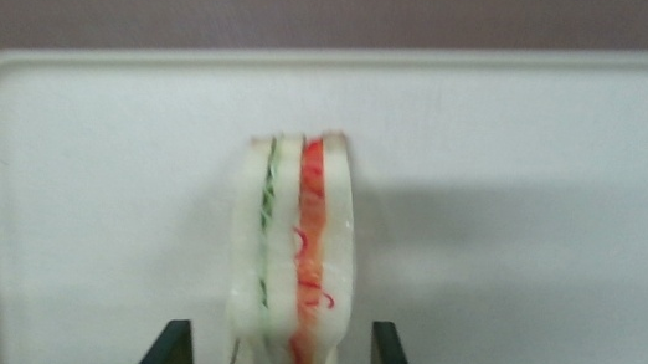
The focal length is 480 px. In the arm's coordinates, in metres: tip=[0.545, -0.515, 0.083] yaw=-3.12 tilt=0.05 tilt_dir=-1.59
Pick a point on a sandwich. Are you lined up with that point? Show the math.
Sandwich: pixel (298, 255)
Where the gripper would land: (288, 312)
Error right in the image ≈ 0.004 m
Error up in the image ≈ 0.022 m
Image right, in the arm's axes = (cos(yaw), sin(yaw)) = (cos(-3.12), sin(-3.12)) = (-1.000, -0.022)
Image up, in the arm's axes = (-sin(yaw), cos(yaw)) = (0.022, -1.000)
Move = error right × image right + error up × image up = 0.004 × (-1.000, -0.022) + 0.022 × (0.022, -1.000) = (-0.004, -0.022) m
Target = tip + move = (0.545, -0.515) + (-0.004, -0.022) = (0.541, -0.537) m
Length of the move = √((-0.004)² + (-0.022)²) = 0.022 m
Lined up (within 0.02 m)? 0.022 ≥ 0.02, so no
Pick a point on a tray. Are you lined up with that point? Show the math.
Tray: pixel (515, 206)
Where the gripper would land: (288, 312)
Error right in the image ≈ 0.112 m
Error up in the image ≈ 0.032 m
Image right, in the arm's axes = (cos(yaw), sin(yaw)) = (cos(-3.12), sin(-3.12)) = (-1.000, -0.022)
Image up, in the arm's axes = (-sin(yaw), cos(yaw)) = (0.022, -1.000)
Move = error right × image right + error up × image up = 0.112 × (-1.000, -0.022) + 0.032 × (0.022, -1.000) = (-0.111, -0.034) m
Target = tip + move = (0.545, -0.515) + (-0.111, -0.034) = (0.434, -0.549) m
Length of the move = √((-0.111)² + (-0.034)²) = 0.116 m
Lined up (within 0.02 m)? 0.116 ≥ 0.02, so no
